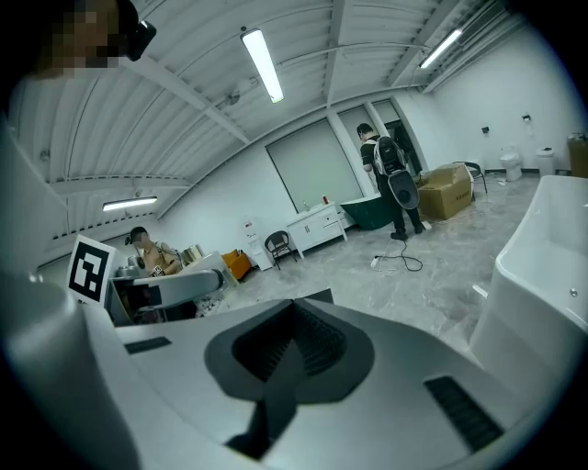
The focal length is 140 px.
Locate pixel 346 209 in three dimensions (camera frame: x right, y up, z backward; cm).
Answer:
(102.0, 44.0, -257.7)

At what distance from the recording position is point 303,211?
123.64 inches

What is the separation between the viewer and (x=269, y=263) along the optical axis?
3129 millimetres

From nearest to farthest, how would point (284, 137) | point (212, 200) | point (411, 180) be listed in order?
point (411, 180) < point (284, 137) < point (212, 200)

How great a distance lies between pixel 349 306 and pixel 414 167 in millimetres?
4033

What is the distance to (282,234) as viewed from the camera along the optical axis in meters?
3.084

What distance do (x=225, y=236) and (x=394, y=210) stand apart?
362.1 centimetres

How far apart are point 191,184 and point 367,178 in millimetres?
4209

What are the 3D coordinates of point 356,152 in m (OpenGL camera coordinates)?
(1.350, 1.740, -2.648)

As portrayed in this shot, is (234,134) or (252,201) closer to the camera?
(234,134)

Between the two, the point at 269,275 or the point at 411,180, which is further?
the point at 269,275

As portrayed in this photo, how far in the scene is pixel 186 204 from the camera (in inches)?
129.75

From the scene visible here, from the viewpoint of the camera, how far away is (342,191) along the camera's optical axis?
118.34 inches

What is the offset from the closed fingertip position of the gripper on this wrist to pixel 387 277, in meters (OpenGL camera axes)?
(0.975, -0.419, -1.146)

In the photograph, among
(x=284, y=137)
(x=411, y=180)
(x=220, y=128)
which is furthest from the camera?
(x=284, y=137)

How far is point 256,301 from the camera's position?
200.0 centimetres

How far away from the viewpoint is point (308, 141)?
2820 mm

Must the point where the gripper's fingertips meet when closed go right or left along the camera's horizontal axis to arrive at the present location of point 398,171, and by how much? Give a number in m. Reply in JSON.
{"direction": "right", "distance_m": 1.247}

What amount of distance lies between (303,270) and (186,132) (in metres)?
3.032

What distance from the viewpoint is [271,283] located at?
2.380 metres

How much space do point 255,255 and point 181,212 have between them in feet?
8.668

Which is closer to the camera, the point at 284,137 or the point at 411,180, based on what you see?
the point at 411,180

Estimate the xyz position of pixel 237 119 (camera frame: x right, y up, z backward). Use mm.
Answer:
(-1028, 2050, -2013)

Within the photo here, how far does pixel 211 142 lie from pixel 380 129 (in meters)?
3.680

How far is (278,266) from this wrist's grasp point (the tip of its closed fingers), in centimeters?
285.6

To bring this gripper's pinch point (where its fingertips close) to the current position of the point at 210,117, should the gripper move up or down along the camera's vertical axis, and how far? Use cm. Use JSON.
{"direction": "up", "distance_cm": 186.9}

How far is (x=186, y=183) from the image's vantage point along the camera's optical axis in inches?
113.22
